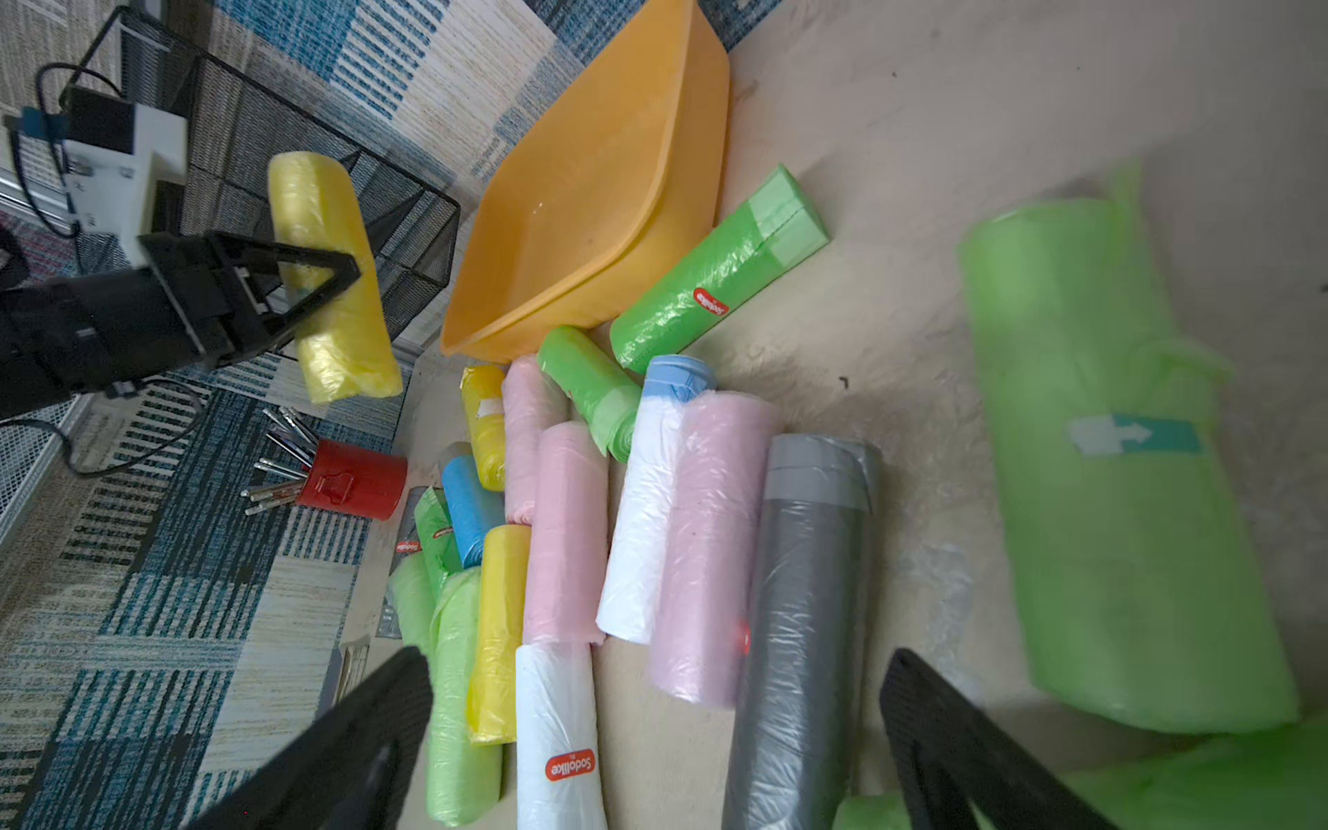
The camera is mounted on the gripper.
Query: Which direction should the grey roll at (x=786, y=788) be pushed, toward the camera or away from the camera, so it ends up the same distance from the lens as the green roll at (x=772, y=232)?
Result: Away from the camera.
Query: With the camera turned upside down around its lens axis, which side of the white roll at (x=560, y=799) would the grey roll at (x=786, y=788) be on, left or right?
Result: Left.
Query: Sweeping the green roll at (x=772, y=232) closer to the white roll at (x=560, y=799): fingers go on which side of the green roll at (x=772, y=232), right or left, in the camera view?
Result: Right.
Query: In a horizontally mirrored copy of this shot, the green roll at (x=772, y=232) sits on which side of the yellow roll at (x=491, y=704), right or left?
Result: Left.
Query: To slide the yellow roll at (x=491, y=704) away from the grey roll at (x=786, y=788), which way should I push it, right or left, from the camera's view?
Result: Left.
